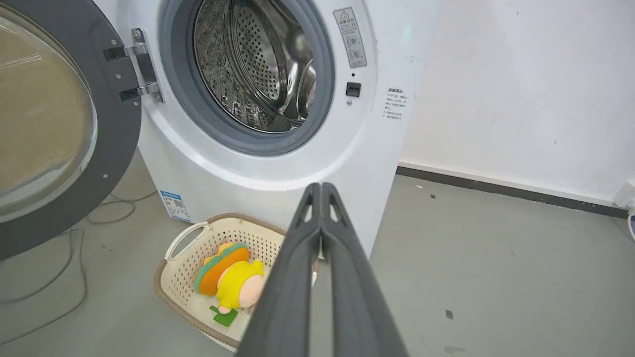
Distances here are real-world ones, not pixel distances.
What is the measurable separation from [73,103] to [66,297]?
51.9 cm

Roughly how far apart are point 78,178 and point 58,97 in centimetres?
14.3

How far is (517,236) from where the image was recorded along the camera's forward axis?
789 mm

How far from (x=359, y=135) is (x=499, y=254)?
2.141 ft

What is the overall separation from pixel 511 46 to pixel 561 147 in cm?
40.3

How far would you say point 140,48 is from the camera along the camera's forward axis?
448 mm

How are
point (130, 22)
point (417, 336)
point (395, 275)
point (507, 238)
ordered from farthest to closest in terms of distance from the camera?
point (507, 238) > point (395, 275) > point (417, 336) > point (130, 22)

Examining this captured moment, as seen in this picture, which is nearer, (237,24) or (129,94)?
(129,94)

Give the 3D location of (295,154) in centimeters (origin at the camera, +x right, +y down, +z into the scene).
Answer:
(-4.3, -4.8, 50.4)

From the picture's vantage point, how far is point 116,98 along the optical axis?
1.435ft

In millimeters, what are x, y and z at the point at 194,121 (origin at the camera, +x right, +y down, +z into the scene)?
(-269, -125, 530)

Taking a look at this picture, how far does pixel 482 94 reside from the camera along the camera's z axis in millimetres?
759

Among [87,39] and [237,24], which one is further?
[237,24]

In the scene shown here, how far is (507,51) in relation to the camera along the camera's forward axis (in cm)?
67.5

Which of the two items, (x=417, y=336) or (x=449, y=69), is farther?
(x=449, y=69)

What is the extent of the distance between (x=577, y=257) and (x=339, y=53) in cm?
97.5

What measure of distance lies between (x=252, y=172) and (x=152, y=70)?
287 mm

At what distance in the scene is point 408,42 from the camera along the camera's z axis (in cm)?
32.3

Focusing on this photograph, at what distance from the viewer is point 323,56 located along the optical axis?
1.240ft

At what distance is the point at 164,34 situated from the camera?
0.428 m

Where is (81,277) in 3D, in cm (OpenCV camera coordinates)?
(-63.1, 26.7, 62.2)

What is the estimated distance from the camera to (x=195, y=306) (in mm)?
537

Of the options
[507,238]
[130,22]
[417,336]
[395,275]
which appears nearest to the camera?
[130,22]
